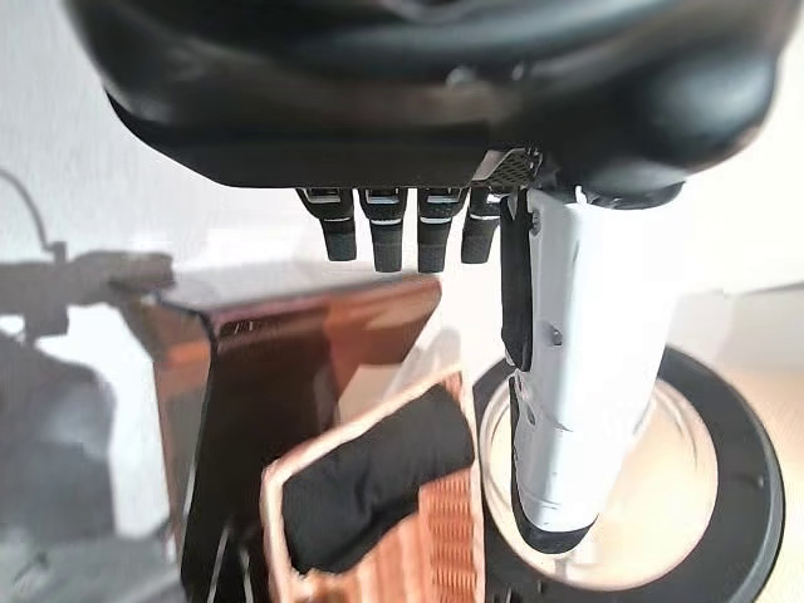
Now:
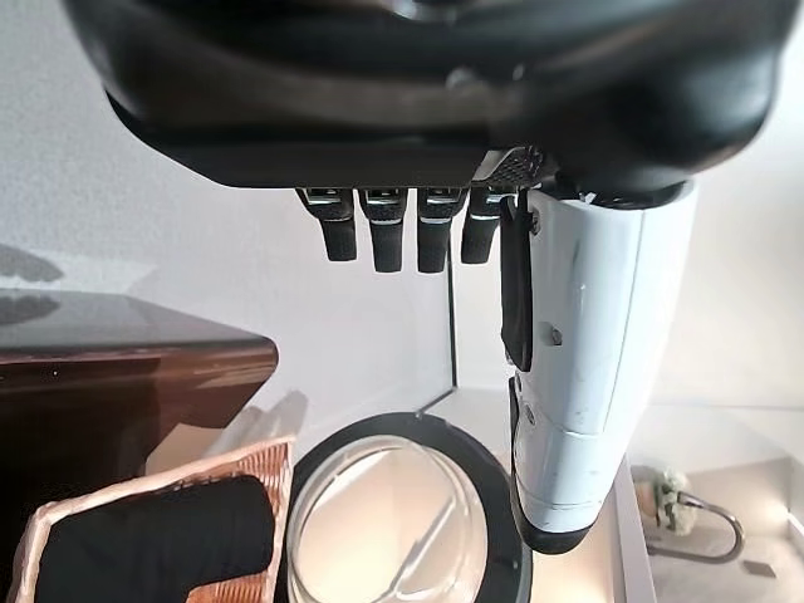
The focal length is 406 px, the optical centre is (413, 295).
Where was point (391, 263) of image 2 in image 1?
on the gripper
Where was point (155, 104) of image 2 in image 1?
on the gripper
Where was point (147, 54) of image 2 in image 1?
on the gripper
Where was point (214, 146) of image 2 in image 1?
on the gripper
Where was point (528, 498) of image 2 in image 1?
on the gripper
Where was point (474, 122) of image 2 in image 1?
on the gripper
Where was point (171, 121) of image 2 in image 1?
on the gripper
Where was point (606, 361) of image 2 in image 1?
moved
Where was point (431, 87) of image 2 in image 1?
on the gripper
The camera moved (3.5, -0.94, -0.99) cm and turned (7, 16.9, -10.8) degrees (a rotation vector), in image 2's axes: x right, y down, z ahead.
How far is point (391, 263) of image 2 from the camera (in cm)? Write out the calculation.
Same point in image 1: it moves with the camera, so can't triangulate
Estimated depth ≈ 17.4 cm
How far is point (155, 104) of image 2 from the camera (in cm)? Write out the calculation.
Same point in image 1: it moves with the camera, so can't triangulate
Estimated depth ≈ 5.3 cm
